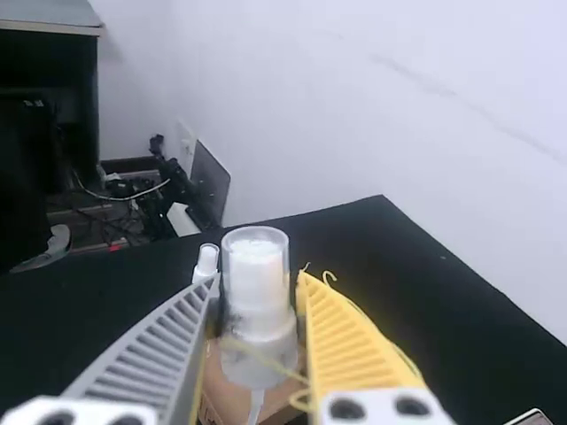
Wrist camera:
Of the two, the surface at (241, 242) and the surface at (214, 145), the one nearest the camera is the surface at (241, 242).
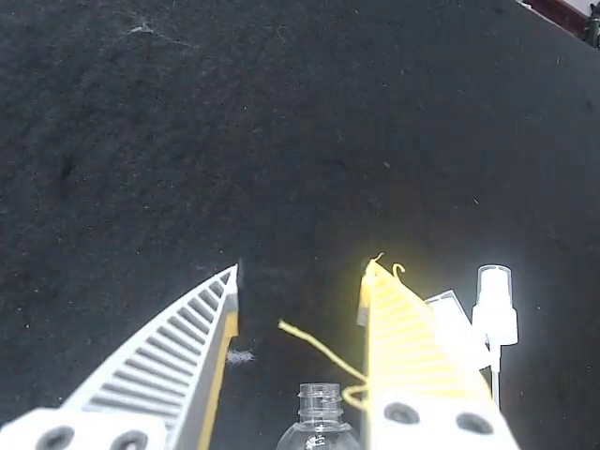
Of the two, the surface at (400, 171) and the surface at (579, 52), the one nearest the camera is the surface at (400, 171).
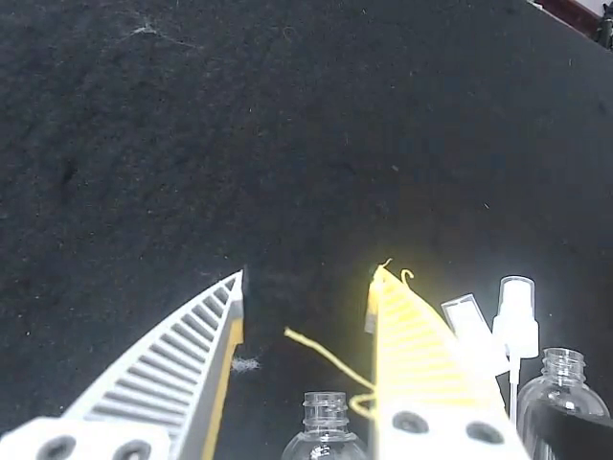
Of the two, the surface at (129, 416) and the surface at (316, 45), the one nearest the camera is the surface at (129, 416).
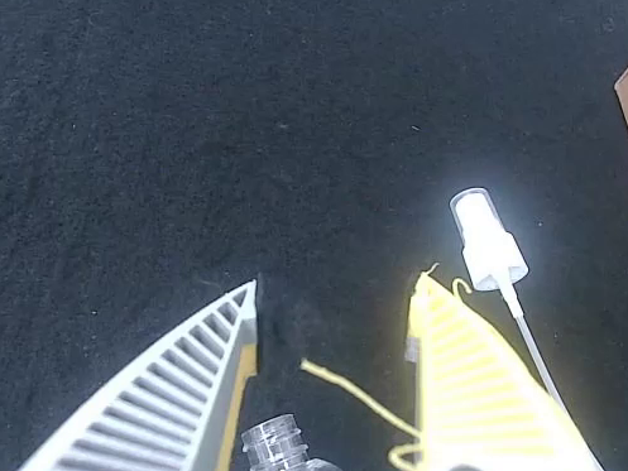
Of the two, the surface at (134, 91) and the surface at (561, 421), the one nearest the camera is the surface at (561, 421).
